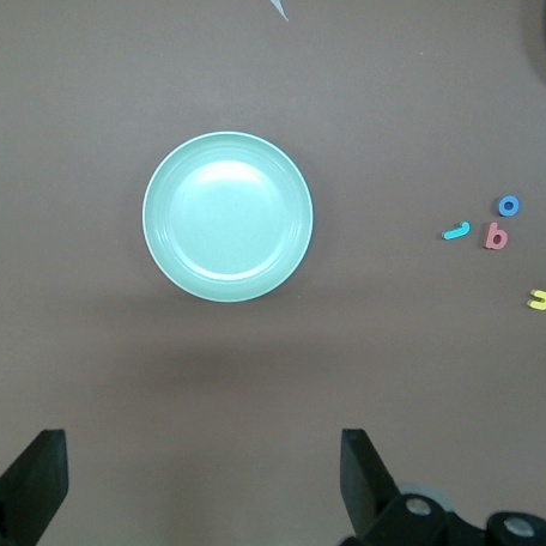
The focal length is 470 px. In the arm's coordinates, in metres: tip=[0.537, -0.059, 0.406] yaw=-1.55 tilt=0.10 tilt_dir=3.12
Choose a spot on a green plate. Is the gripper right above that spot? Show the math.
Green plate: pixel (226, 201)
Going straight down, the gripper lands at: (227, 252)
Offset right in the picture ≈ 0.001 m
Offset up in the picture ≈ 0.061 m
Picture right, in the arm's axes = (cos(yaw), sin(yaw)) = (cos(-1.55), sin(-1.55)) = (0.021, -1.000)
Picture up, in the arm's axes = (-sin(yaw), cos(yaw)) = (1.000, 0.021)
Move = offset right × picture right + offset up × picture up = 0.001 × (0.021, -1.000) + 0.061 × (1.000, 0.021) = (0.061, 0.000) m
Goal = tip + move = (0.537, -0.059) + (0.061, 0.000) = (0.598, -0.059) m
Length of the move = √(0.061² + 0.000²) = 0.061 m
Lined up (within 0.02 m)? 0.061 ≥ 0.02, so no
